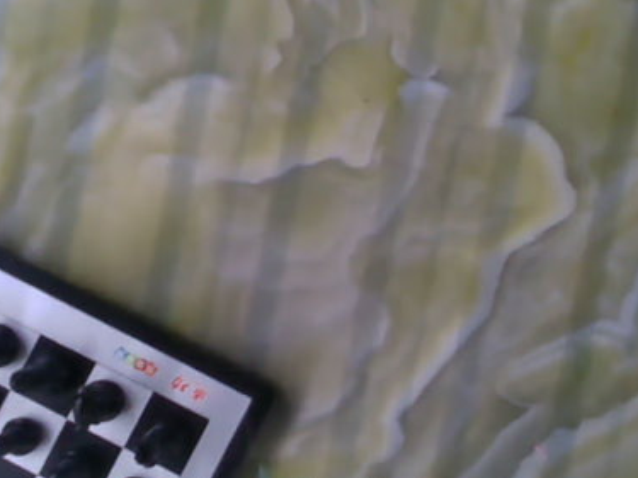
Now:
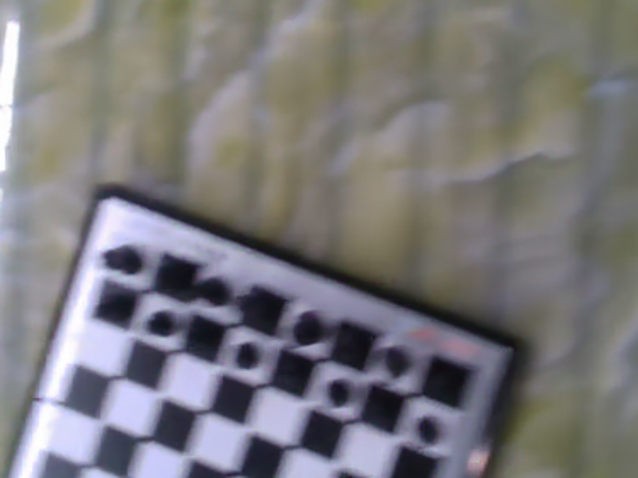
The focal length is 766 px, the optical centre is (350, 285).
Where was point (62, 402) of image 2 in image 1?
out of view
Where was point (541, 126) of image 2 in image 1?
[337, 126]
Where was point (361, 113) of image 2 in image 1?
[116, 78]
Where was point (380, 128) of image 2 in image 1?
[138, 100]
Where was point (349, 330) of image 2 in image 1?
[57, 352]
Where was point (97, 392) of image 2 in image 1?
out of view
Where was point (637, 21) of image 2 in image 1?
[462, 14]
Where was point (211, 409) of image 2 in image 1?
out of view
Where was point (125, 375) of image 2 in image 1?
out of view
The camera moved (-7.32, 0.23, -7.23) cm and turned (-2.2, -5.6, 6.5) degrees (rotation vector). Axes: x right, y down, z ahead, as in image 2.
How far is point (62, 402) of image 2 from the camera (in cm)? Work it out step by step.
In image 1: out of view, so can't triangulate
Depth ≈ 37.0 cm
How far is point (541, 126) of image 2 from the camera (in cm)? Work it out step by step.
In image 1: (337, 126)
Lens distortion: small
Corrected for the turn = (337, 126) rotated by (2.2, 5.6, -6.5) degrees = (392, 93)
Disparity in x = 392 - 541 = -149 px
Pixels from centre = 392 - 350 = 42 px
Depth = (focal length × move right - pixels from centre × move ahead) / disparity = (766 × (-7.32) - 42 × (-7.23)) / (-149) = (-5607.12 - (-303.66)) / (-149) = -5303.46 / (-149) = 35.6 cm
